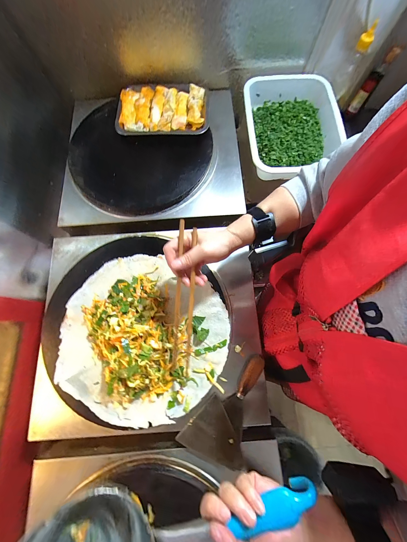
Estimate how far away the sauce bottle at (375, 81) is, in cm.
63.0
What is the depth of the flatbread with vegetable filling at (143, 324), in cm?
41.6
